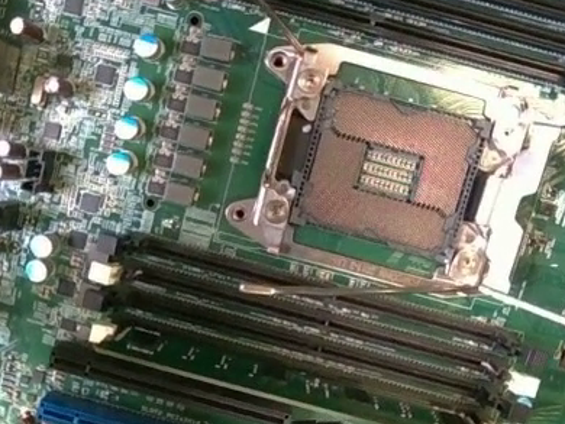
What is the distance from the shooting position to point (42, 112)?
205 mm

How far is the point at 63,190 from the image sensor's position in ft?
0.68

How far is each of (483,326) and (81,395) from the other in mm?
152

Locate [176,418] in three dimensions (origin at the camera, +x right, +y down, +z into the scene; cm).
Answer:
(-4.1, 7.9, 21.6)

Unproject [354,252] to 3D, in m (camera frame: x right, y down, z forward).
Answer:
(0.026, 0.015, 0.207)

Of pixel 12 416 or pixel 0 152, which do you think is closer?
pixel 0 152

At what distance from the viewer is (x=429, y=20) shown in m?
0.20

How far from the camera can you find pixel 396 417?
0.19m

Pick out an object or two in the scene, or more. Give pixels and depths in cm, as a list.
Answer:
- empty processor socket (380, 168): 20.4 cm

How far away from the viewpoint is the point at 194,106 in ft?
0.65

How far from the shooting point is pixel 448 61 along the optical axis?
202 millimetres

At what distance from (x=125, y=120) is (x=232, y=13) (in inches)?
2.09

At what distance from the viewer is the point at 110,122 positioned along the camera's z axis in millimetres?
204

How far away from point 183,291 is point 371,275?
68mm

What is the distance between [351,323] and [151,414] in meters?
0.08

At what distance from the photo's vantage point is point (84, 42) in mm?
202
